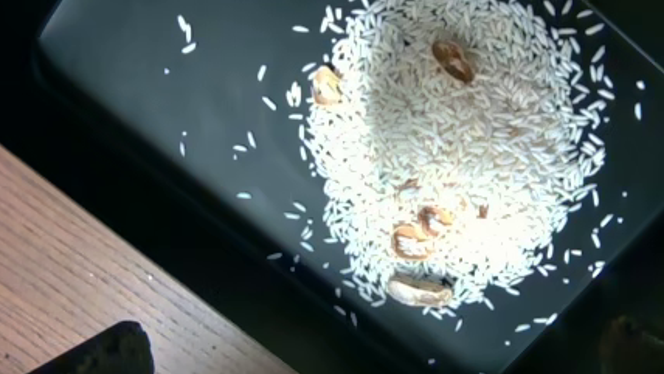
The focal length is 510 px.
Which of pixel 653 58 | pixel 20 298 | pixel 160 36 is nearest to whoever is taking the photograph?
pixel 653 58

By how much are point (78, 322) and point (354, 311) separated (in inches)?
5.20

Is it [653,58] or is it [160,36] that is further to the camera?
[160,36]

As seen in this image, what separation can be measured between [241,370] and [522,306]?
0.436 feet

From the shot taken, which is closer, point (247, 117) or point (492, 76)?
point (492, 76)

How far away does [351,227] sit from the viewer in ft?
0.715

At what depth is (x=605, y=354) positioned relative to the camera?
0.088 metres

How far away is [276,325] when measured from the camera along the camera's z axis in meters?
0.204

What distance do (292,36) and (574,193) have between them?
0.437 ft

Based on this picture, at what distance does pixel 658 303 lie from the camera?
0.600 ft

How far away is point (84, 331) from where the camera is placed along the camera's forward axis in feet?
0.822

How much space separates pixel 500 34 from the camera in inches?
7.59

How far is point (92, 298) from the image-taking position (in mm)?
246

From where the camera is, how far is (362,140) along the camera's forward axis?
20.7cm

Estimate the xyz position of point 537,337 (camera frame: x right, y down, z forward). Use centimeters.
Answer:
(9.2, 6.7, 21.9)

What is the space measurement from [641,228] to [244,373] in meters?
0.190

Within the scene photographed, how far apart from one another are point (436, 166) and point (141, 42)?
133 millimetres

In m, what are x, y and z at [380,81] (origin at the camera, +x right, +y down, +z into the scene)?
(0.020, -0.043, 0.201)

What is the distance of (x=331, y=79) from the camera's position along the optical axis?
8.07 inches

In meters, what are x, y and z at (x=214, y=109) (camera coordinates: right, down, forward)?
(-0.049, -0.033, 0.216)

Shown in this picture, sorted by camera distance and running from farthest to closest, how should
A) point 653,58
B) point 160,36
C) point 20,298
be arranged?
point 20,298 > point 160,36 > point 653,58

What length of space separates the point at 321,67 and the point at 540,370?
15.9 cm
